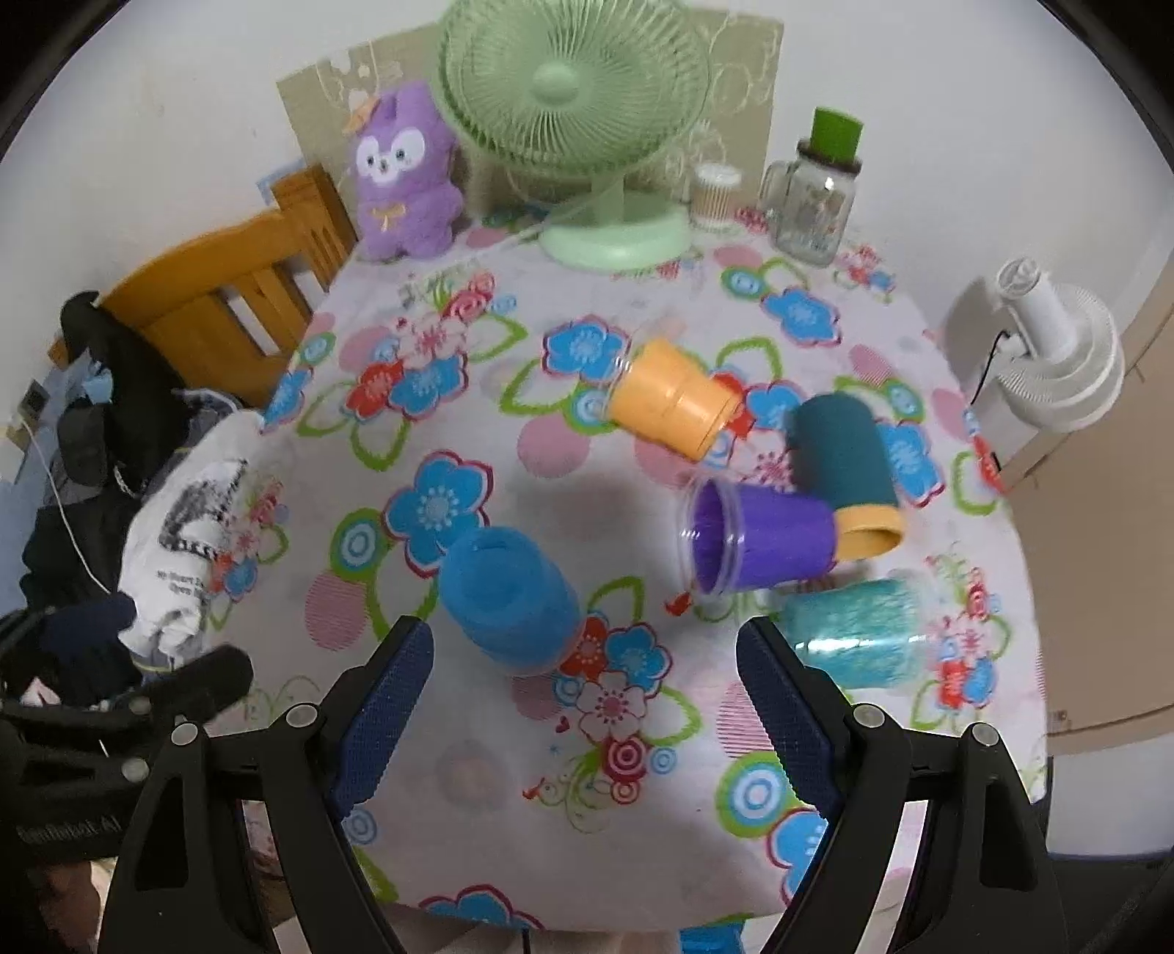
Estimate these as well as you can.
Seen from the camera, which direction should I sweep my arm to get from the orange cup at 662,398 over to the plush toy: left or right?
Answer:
Left.
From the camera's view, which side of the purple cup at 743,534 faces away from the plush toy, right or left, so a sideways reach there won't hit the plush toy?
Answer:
Right.
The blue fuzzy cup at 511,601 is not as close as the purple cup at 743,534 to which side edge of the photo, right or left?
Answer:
Right.
